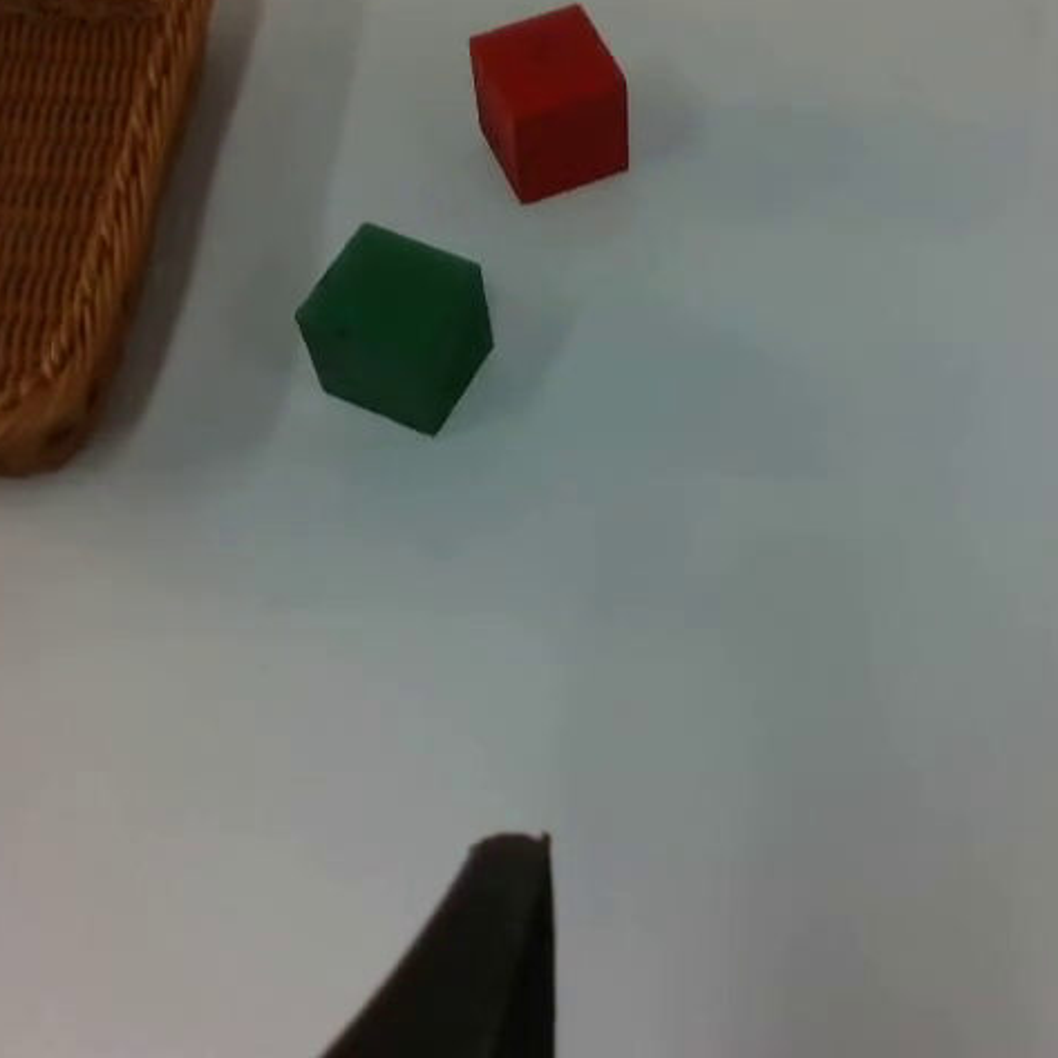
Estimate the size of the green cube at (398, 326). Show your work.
Physical size ≈ 6.8 cm
Edges: (313, 291), (482, 362)
Size in the image = √((482 − 313)² + (362 − 291)²) = 183 px
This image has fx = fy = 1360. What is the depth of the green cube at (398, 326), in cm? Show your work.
Depth = focal length × physical size / size in the image = 1360 × 6.8 / 183 = 50.5 cm
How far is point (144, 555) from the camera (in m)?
0.495
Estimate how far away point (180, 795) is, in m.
0.452
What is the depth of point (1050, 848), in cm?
43.8
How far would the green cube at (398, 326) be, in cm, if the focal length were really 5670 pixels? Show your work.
Depth = focal length × physical size / size in the image = 5670 × 6.8 / 183 = 210.7 cm
